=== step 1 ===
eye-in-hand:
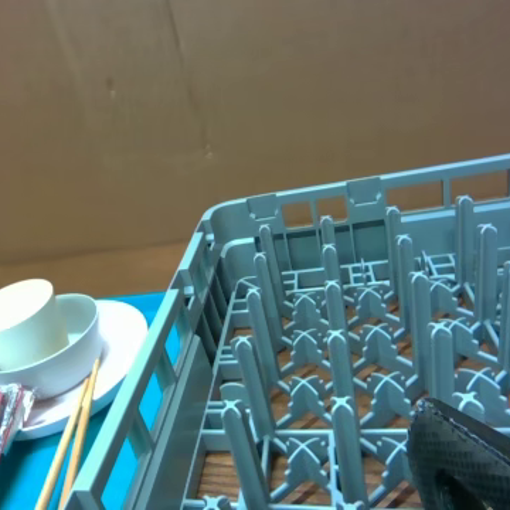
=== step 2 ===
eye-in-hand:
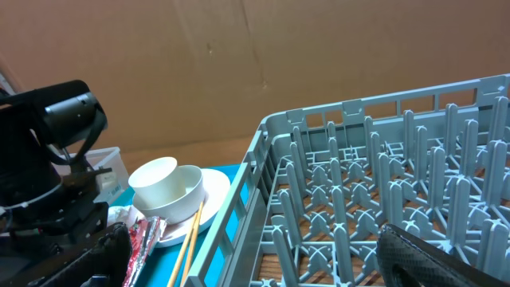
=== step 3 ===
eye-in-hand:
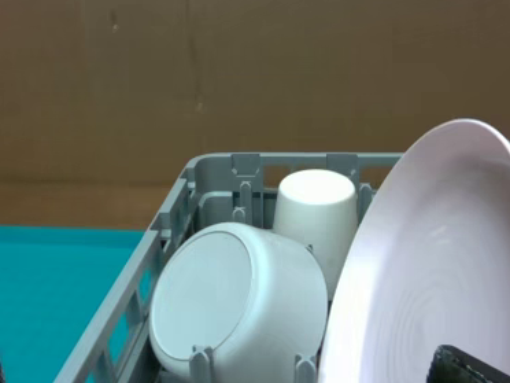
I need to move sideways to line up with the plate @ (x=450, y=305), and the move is eleven centimetres to the right.
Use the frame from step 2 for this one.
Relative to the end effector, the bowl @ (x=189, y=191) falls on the left.
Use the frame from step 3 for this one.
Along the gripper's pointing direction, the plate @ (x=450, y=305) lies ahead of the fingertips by ten centimetres.
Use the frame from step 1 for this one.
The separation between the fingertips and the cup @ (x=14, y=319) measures thirty-one centimetres.
